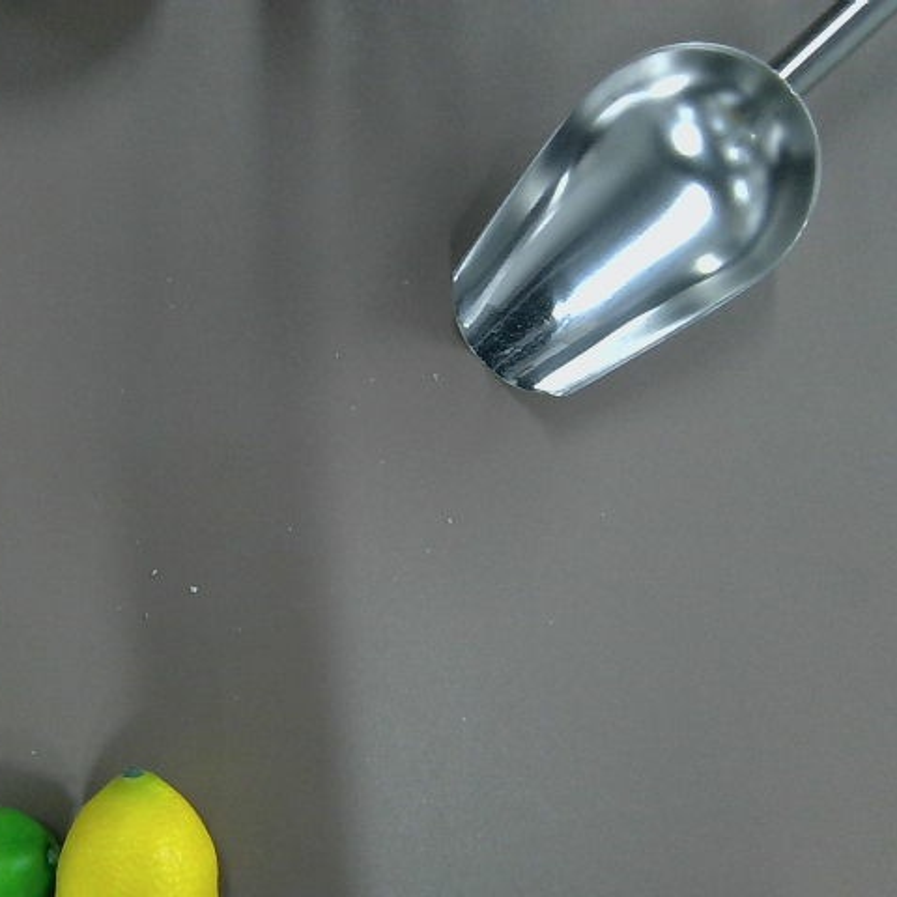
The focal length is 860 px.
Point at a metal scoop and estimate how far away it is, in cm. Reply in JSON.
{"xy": [669, 195], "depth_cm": 34.1}
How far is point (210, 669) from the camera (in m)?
0.386
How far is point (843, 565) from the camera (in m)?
0.359
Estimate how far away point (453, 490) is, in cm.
37.4
